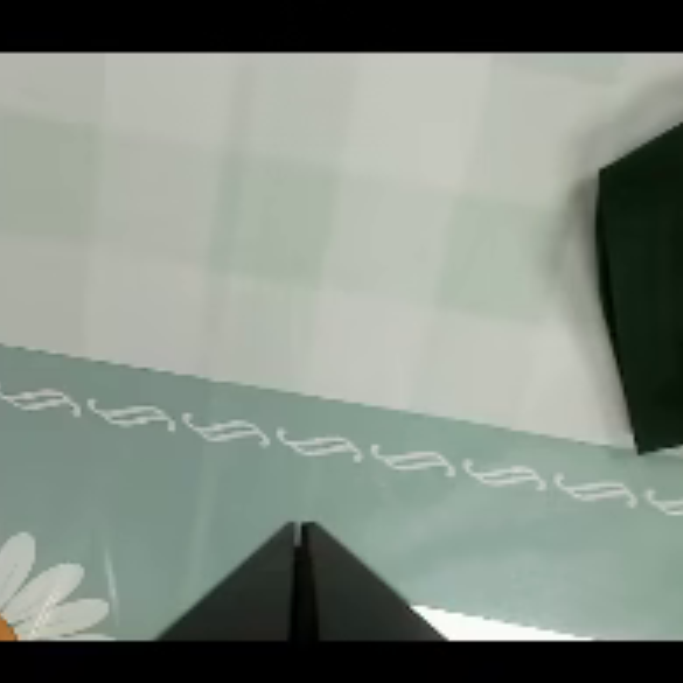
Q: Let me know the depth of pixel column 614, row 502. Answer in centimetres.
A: Roughly 32.4 centimetres.
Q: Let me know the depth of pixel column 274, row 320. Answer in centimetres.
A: Roughly 29.6 centimetres.
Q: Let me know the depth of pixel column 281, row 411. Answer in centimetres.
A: Roughly 30.7 centimetres.
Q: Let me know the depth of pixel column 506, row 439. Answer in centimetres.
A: Roughly 31.5 centimetres.
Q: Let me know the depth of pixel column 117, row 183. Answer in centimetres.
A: Roughly 27.8 centimetres.
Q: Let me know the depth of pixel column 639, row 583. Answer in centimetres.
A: Roughly 33.8 centimetres.
